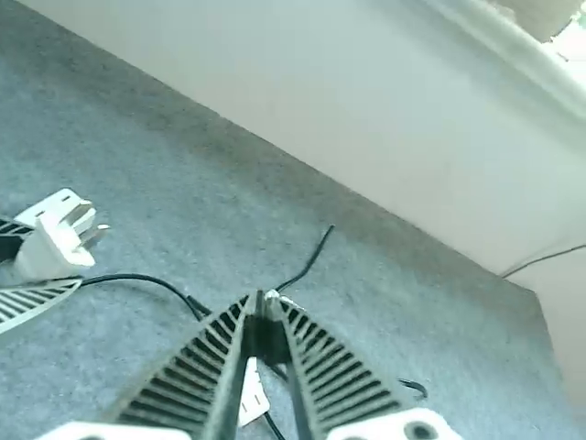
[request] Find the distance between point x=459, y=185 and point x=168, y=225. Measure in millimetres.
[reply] 376 millimetres
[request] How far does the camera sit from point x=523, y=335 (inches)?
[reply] 21.1 inches
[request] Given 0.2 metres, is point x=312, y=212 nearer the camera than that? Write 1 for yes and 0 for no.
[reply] 0
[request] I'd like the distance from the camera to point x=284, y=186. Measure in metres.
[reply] 0.459 metres
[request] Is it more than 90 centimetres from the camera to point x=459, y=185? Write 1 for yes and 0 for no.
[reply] 0
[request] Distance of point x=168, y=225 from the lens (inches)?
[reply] 13.6 inches
